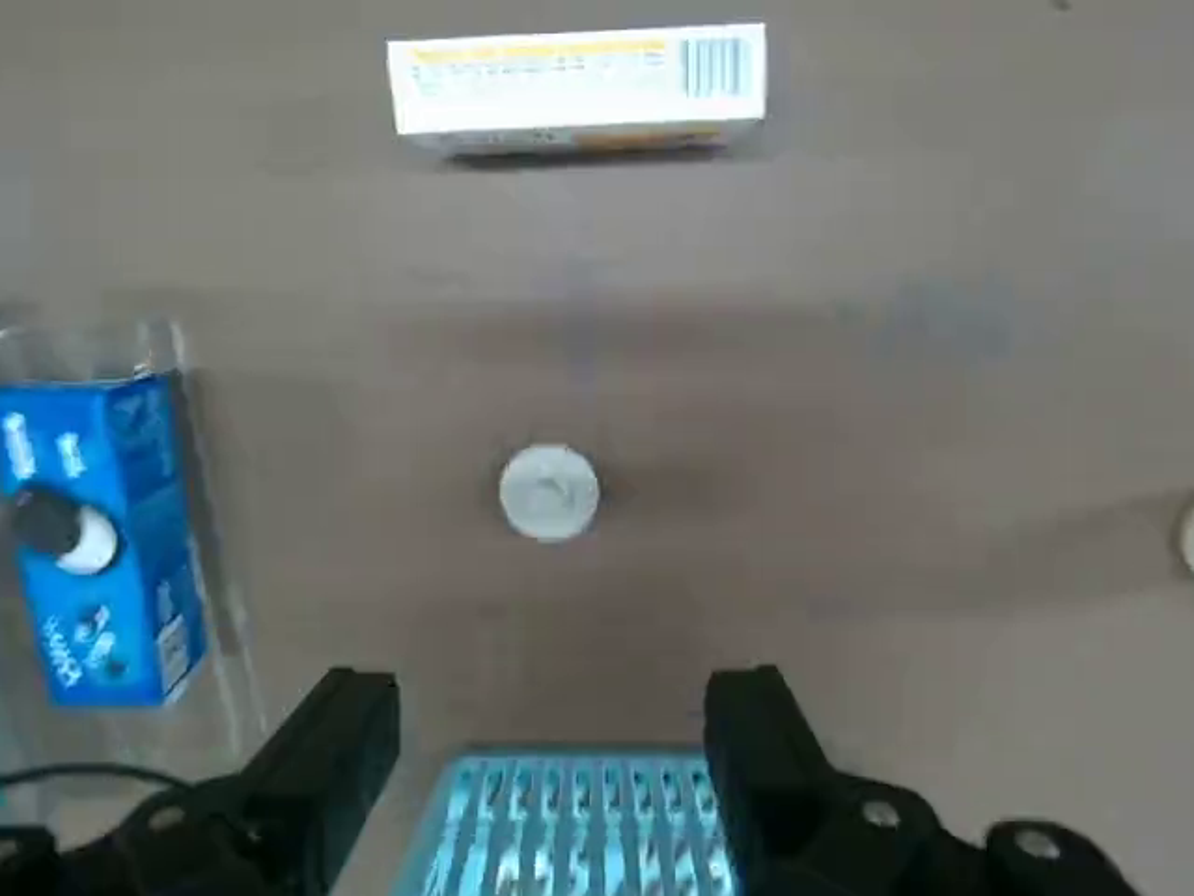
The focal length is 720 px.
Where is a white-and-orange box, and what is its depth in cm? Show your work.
Pixel: (577, 86)
Edge pixels: (392, 105), (767, 86)
Size in pixels = √((767 − 392)² + (105 − 86)²) = 375 px
Real size ≈ 15.7 cm
Distance from the camera = focal length × real size ÷ size in pixels = 720 × 15.7 ÷ 375 = 30.1 cm
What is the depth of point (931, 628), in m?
0.47
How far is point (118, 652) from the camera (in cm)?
38.2
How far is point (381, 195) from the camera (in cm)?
40.1
